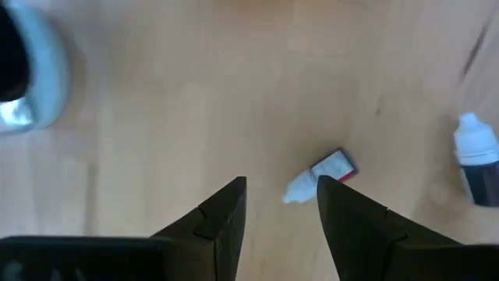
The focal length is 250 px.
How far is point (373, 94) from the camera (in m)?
0.15
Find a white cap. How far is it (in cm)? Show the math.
Pixel: (477, 151)
Edges: (472, 112), (479, 164)
Apparent span = sqrt((479 - 472)**2 + (164 - 112)**2) = 52 px
Actual span ~ 2.7 cm
Depth = focal length * actual span / apparent span = 250 * 2.7 / 52 = 13.0 cm
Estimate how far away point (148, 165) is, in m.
0.20
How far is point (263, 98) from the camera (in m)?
0.17
